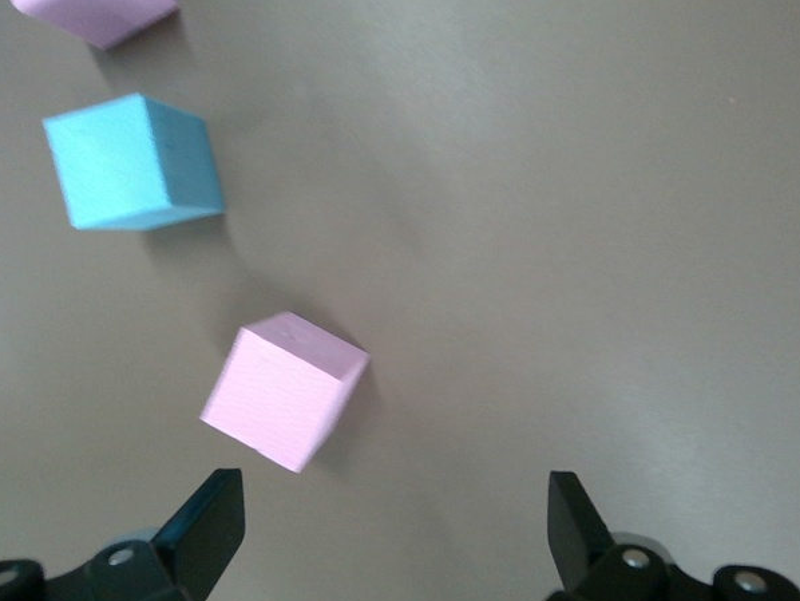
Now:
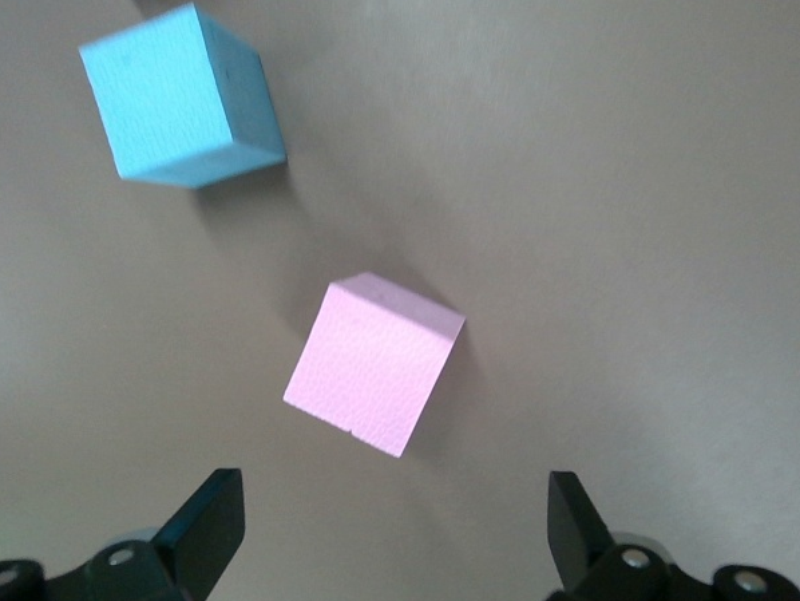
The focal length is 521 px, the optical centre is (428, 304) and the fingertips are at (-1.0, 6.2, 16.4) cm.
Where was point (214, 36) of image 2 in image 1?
[159, 116]
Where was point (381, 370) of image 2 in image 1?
[284, 400]
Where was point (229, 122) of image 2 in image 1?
[168, 189]
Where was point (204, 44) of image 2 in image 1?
[148, 124]
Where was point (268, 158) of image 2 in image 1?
[206, 211]
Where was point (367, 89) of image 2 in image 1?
[295, 157]
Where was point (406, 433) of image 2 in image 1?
[301, 453]
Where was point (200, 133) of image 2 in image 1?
[142, 197]
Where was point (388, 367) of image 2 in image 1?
[289, 399]
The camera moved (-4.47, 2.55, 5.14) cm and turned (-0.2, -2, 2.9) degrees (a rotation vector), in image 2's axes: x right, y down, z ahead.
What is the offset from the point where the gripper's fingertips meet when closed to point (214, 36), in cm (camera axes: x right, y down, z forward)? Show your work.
Same point in image 1: (159, 116)
Lens distortion: small
Without the rotation = (159, 116) rotated by (0.2, 2, -2.9) degrees = (172, 130)
Disparity in y = 130 - 36 = 94 px
Pixels from centre = 130 - 304 = -174 px
Depth = (focal length * move down - pixels from centre * move ahead) / disparity = (521 * 2.55 - (-174) * 5.14) / 94 = (1328.55 - (-894.36)) / 94 = 2222.91 / 94 = 23.6 cm
Right of the camera ~ -9.8 cm
Down from the camera ~ -12.3 cm
Offset = (right, down, depth) - fingertips = (-9.8, -12.3, 23.6) - (-1.0, 6.2, 16.4) = (-8.8, -18.5, 7.2) cm
Between the fingers? no
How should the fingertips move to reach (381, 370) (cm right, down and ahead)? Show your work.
Same point in image 1: (284, 400)
Lens distortion: small
Without the rotation = (284, 400) rotated by (0.2, 2, -2.9) degrees = (308, 404)
Disparity in x = 308 - 381 = -73 px
Pixels from centre = 308 - 428 = -120 px
Depth = (focal length * move right - pixels from centre * move ahead) / disparity = (521 * (-4.47) - (-120) * 5.14) / (-73) = (-2328.87 - (-616.8)) / (-73) = -1712.07 / (-73) = 23.5 cm
Right of the camera = (x - centre x) * depth / focal length = (381 - 428) * 23.5 / 521 = -2.1 cm
Down from the camera = (y - centre y) * depth / focal length = (370 - 304) * 23.5 / 521 = 3.0 cm
Offset = (right, down, depth) - fingertips = (-2.1, 3.0, 23.5) - (-1.0, 6.2, 16.4) = (-1.1, -3.2, 7.1) cm
Between the fingers? no
